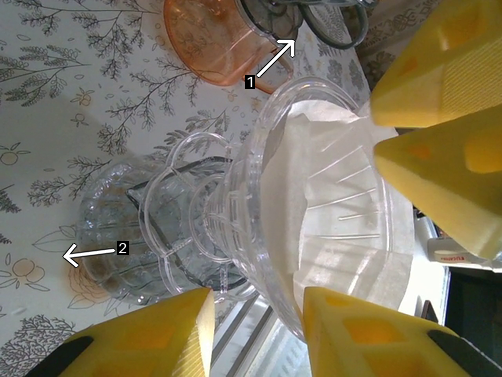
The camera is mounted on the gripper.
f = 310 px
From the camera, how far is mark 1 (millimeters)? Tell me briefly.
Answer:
About 260mm.
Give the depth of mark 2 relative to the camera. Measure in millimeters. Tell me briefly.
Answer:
Estimated at 200mm.
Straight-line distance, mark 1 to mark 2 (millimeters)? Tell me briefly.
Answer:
Best guess: 240mm.
